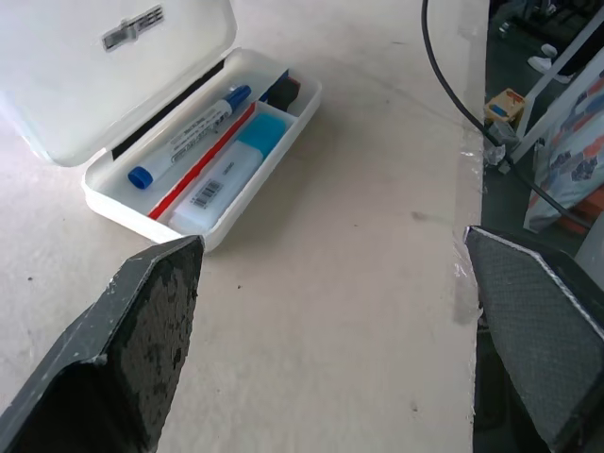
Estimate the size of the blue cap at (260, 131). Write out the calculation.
Actual size ~ 2.6 cm
Edge pixels: (249, 123), (277, 142)
Size in pixels = sqrt((277 - 249)**2 + (142 - 123)**2) = 34 px
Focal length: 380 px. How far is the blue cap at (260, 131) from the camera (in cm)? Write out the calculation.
Distance from the camera = focal length * actual size / size in pixels = 380 * 2.6 / 34 = 29.1 cm
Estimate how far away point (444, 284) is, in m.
0.234
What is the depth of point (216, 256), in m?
0.212
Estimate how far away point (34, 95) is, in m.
0.184
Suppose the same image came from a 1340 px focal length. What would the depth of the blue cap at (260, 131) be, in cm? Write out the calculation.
Distance from the camera = focal length * actual size / size in pixels = 1340 * 2.6 / 34 = 102.5 cm
